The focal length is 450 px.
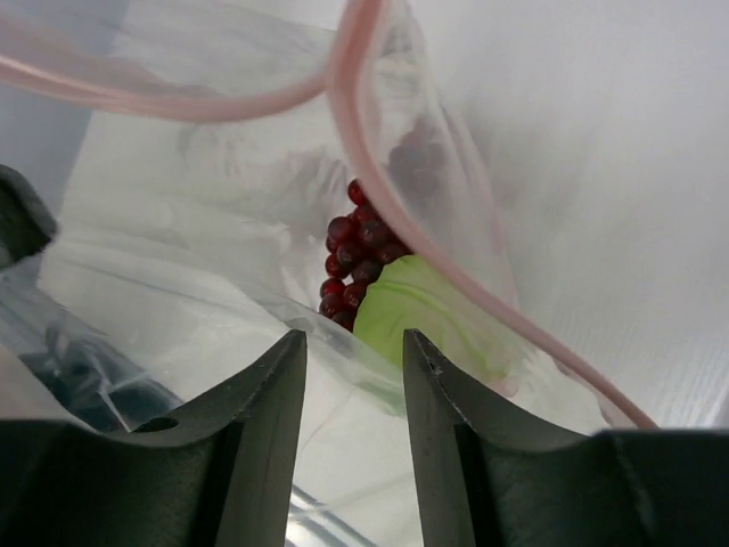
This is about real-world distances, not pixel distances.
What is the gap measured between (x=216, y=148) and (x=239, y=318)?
186 mm

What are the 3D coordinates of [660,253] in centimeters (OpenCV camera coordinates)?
(19.1, -1.5, 28.6)

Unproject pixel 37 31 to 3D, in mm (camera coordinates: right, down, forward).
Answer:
(-422, -317, 569)

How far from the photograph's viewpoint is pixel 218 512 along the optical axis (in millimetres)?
59

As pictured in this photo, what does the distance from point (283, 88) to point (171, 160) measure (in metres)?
0.162

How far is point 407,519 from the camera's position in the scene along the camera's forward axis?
340mm

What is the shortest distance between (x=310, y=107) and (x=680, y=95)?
0.968 feet

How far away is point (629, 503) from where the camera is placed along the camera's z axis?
0.032m

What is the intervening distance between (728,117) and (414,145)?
0.205 m

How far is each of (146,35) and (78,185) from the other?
0.211 m

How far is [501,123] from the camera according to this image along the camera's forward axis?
1.120ft

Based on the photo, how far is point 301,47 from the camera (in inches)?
17.27

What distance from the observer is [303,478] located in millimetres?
383

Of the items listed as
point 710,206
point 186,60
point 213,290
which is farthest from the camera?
point 186,60

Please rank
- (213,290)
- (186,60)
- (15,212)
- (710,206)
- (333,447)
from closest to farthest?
1. (15,212)
2. (710,206)
3. (333,447)
4. (213,290)
5. (186,60)

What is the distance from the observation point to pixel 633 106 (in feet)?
0.990

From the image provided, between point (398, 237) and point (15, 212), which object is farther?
point (398, 237)

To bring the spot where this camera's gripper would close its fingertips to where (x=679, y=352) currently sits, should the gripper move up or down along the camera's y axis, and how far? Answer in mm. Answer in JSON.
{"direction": "down", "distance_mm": 27}

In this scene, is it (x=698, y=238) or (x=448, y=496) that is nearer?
(x=448, y=496)

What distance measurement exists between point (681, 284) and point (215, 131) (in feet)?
1.453

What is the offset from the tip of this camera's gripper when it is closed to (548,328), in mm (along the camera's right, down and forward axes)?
(132, 16, 161)

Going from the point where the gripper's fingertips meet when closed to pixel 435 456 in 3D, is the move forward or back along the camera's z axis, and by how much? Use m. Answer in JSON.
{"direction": "back", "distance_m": 0.061}

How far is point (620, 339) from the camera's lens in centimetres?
29.0

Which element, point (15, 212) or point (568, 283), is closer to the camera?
point (15, 212)

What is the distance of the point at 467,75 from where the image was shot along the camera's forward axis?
1.175 ft

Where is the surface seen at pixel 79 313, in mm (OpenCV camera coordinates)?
(-356, 46, 551)

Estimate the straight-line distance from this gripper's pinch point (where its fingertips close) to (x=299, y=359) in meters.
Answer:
0.028
